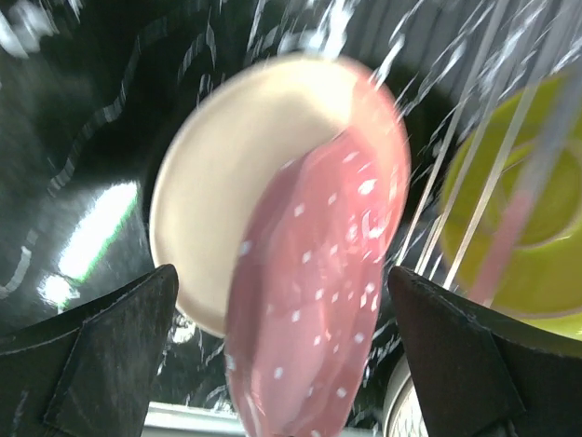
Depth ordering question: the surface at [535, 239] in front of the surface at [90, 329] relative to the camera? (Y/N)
N
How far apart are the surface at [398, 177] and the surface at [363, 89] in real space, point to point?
0.084 m
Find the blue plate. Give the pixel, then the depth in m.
blue plate not visible
